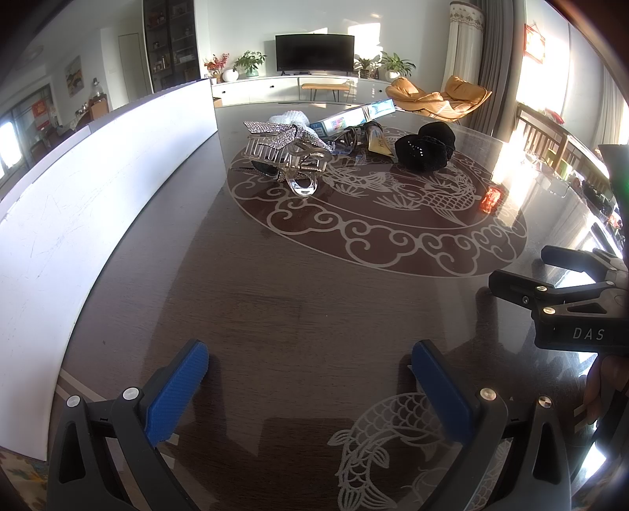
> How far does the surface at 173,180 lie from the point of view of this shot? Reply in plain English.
Measured from the camera, the surface at 173,180 is 235 millimeters away.
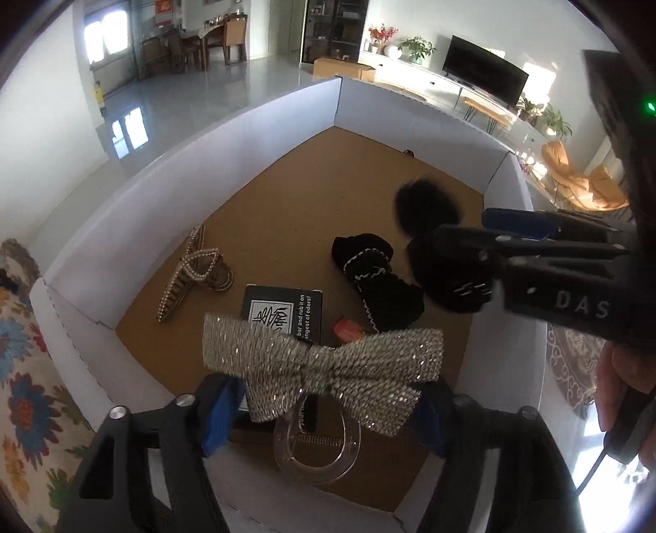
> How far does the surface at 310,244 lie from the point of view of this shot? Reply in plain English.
Measured from the camera, the surface at 310,244 is 247 millimeters away.
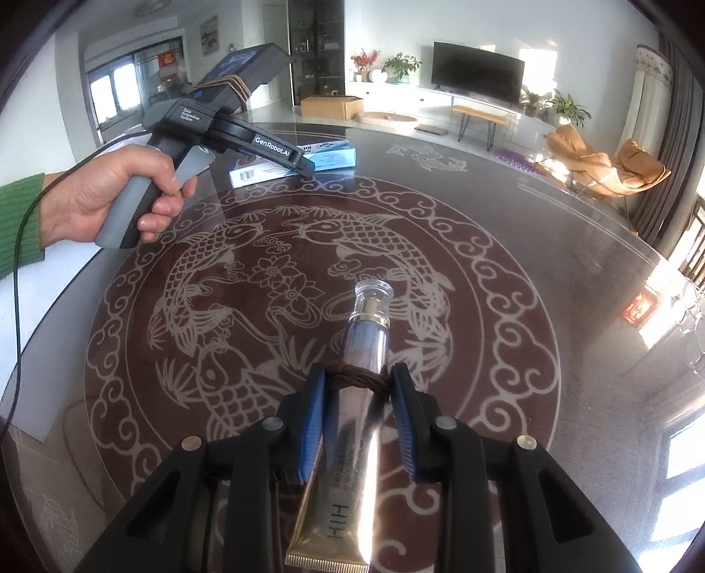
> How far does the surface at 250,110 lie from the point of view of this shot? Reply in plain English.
Measured from the camera, the surface at 250,110 is 3201 millimeters away.
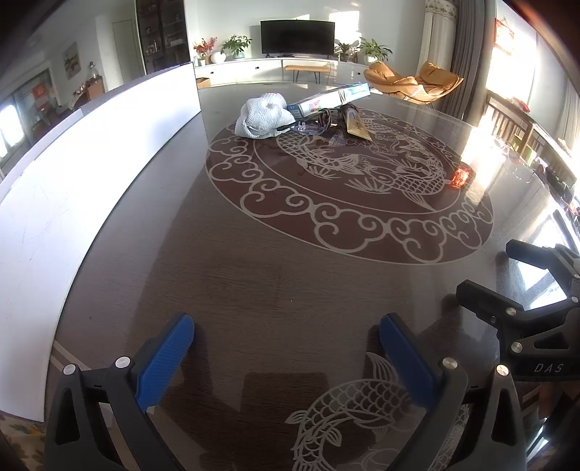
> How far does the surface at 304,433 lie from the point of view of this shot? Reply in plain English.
Measured from the camera, the surface at 304,433 is 81 millimeters away.
